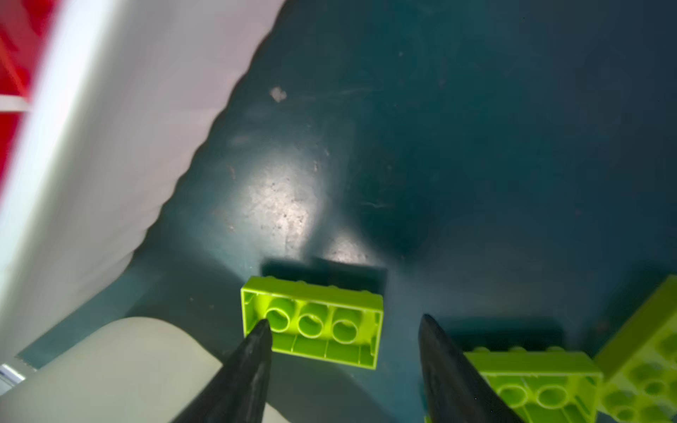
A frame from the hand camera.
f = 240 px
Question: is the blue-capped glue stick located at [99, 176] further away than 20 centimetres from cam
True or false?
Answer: I'd need a view that shows the blue-capped glue stick, and this one doesn't.

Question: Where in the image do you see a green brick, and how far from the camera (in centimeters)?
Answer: [311, 324], 11.0 centimetres

